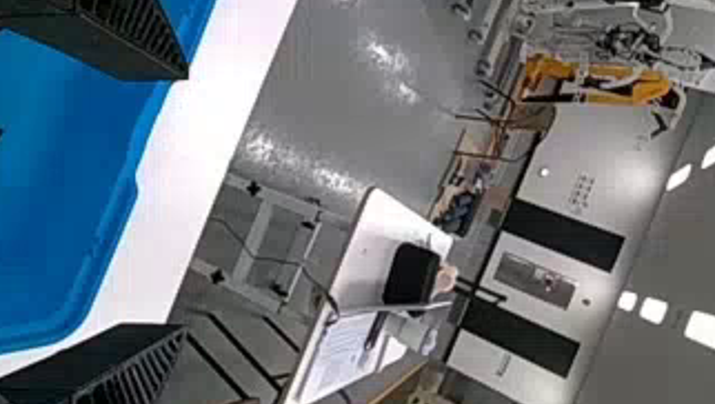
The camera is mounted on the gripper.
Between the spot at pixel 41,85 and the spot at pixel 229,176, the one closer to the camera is the spot at pixel 41,85.
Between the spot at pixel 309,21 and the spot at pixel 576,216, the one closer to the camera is the spot at pixel 309,21.
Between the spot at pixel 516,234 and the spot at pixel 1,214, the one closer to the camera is the spot at pixel 1,214.
